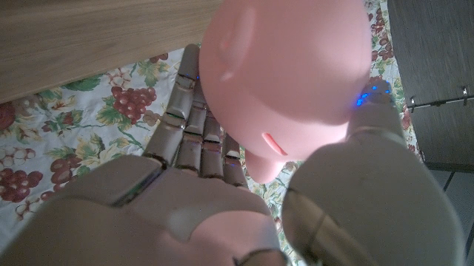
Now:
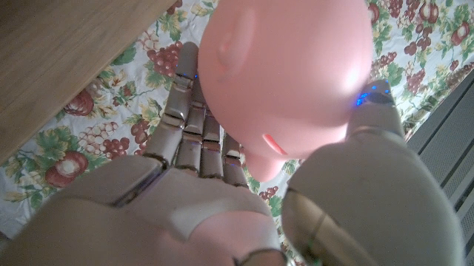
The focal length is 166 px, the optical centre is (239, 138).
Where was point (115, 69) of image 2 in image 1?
[64, 92]
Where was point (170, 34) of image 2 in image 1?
[146, 79]
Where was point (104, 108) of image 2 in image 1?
[25, 130]
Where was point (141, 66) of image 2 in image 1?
[99, 98]
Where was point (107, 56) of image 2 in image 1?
[60, 78]
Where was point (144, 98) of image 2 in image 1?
[87, 132]
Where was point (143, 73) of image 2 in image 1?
[98, 106]
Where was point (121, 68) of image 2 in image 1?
[73, 94]
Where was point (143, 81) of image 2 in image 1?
[94, 114]
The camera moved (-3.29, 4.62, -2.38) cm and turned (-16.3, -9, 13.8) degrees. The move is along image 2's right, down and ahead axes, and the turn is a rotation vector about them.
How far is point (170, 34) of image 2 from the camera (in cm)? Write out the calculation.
Match in image 1: (146, 79)
Lens distortion: small, but non-square pixels can throw off triangulation
Depth ≈ 40.8 cm
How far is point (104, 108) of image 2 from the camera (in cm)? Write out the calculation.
Match in image 1: (25, 130)
Lens distortion: small
With the camera's turn undone = (25, 130) rotated by (16.3, 9, -13.8) degrees = (80, 129)
Parallax in x = 80 − 104 = -24 px
Pixels from centre = 80 − 239 = -159 px
Depth = (focal length × move right − pixels from centre × move ahead) ÷ parallax = (166 × (-3.29) − (-159) × (-2.38)) ÷ (-24) = (-546.14 − 378.42) ÷ (-24) = -924.56 ÷ (-24) = 38.5 cm
